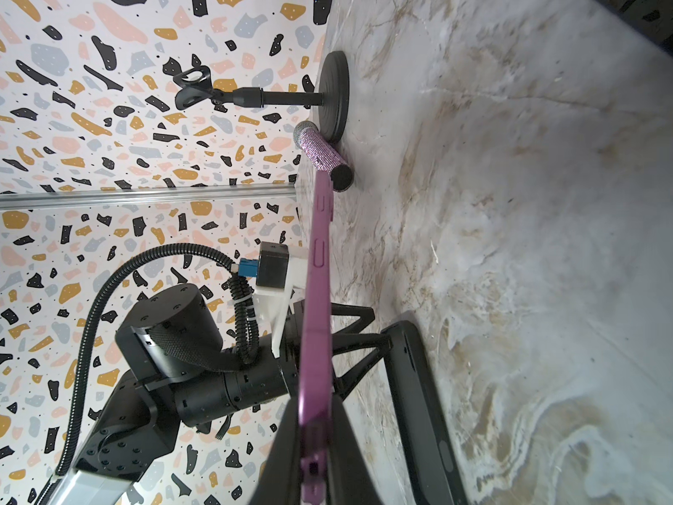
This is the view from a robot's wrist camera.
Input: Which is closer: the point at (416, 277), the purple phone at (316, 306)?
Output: The purple phone at (316, 306), by the look of it.
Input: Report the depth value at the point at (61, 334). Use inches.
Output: It's about 27.7 inches away.
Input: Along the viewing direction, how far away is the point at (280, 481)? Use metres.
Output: Looks like 0.061 metres.
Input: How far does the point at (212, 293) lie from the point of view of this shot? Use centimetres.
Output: Roughly 82.0 centimetres from the viewpoint.
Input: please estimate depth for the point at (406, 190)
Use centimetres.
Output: Maybe 25.8 centimetres.
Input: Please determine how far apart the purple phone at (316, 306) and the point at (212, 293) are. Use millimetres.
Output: Around 834 millimetres.
